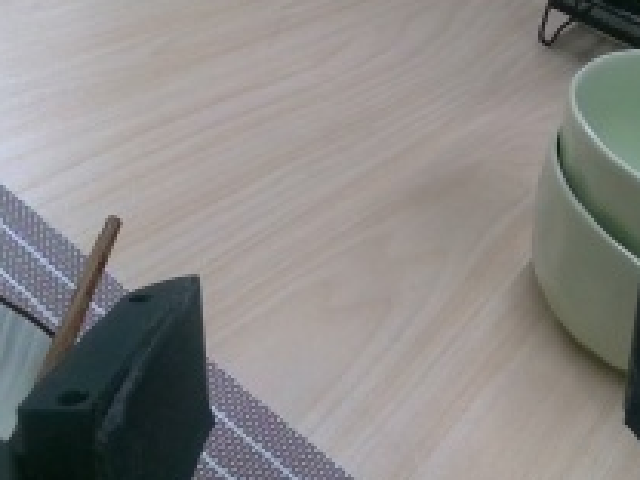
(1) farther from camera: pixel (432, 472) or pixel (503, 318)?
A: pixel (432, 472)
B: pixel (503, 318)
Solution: B
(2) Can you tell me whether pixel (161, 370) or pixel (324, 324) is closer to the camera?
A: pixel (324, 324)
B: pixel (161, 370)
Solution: B
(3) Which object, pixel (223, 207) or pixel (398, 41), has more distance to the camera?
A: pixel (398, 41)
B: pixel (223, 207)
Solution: A
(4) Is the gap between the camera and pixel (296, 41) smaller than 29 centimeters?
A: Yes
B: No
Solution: B
